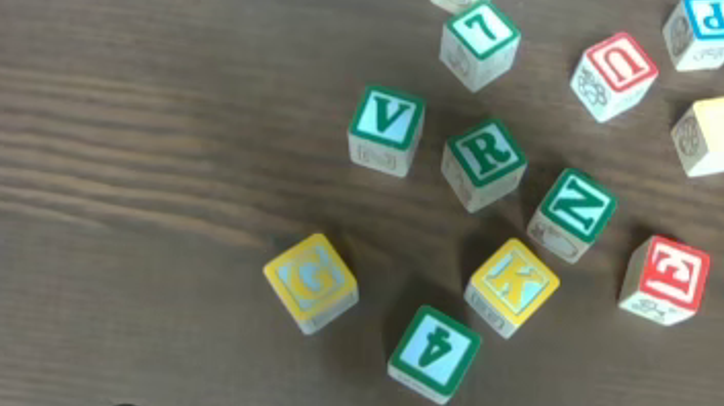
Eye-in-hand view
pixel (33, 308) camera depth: 12.8 inches
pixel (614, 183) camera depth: 13.3 inches
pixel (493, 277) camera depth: 11.5 inches
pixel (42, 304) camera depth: 12.8 inches
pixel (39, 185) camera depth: 13.7 inches
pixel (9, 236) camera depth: 13.4 inches
